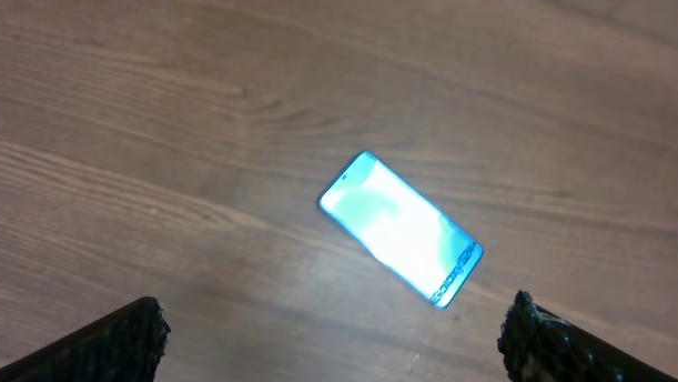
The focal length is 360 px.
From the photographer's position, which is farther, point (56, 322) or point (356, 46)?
point (356, 46)

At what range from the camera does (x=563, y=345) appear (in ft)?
0.245

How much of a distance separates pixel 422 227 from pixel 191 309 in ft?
0.737

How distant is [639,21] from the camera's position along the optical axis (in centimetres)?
46.3

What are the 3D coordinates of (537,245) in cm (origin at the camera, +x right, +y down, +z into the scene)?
(20.8, 5.7, 37.3)

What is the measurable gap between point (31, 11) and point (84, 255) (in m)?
0.263

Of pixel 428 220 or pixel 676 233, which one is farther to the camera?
pixel 676 233

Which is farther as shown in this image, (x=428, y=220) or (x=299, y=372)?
(x=428, y=220)

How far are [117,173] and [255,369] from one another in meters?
0.219

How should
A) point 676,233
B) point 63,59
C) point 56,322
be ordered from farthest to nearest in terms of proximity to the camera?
point 676,233 → point 63,59 → point 56,322

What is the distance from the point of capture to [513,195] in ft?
1.262

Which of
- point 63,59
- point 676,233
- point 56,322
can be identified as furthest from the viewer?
point 676,233

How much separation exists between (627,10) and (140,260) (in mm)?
635

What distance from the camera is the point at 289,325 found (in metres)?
0.322

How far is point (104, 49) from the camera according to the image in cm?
36.7

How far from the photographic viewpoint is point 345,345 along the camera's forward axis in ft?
1.060

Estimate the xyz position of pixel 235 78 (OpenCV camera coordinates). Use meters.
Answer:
(-0.108, -0.118, 0.378)

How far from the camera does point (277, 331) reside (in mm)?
319

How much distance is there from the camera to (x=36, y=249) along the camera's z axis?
31.0 cm

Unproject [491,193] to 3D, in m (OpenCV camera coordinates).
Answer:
(0.162, 0.003, 0.382)

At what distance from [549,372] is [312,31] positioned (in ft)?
1.313

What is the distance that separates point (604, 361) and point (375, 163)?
30.3 centimetres

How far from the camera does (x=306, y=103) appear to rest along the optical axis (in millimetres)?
381
